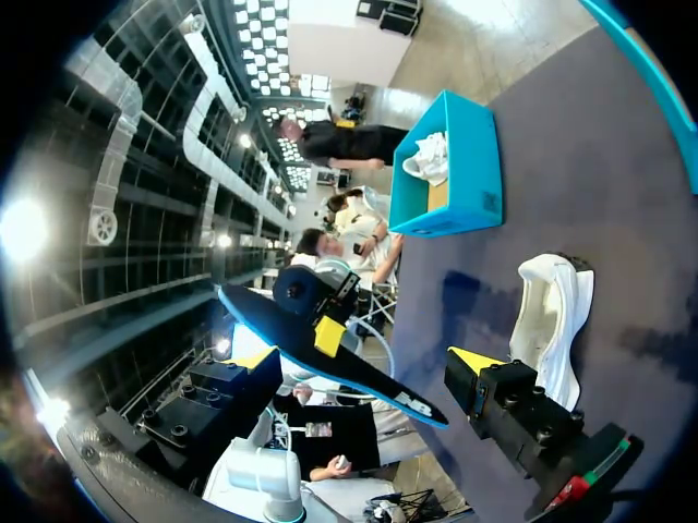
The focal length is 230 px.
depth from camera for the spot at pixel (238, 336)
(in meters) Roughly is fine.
Looks like 1.75 meters.
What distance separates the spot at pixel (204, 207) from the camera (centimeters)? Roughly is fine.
Estimated at 493 centimeters.
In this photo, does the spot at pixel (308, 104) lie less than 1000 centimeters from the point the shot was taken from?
Yep.
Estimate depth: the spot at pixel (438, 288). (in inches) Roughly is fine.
The camera is 26 inches from the spot at pixel (438, 288).
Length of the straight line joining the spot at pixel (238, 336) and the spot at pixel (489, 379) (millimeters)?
~2117 millimeters
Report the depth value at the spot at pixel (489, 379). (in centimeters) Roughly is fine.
I'd estimate 7 centimeters.
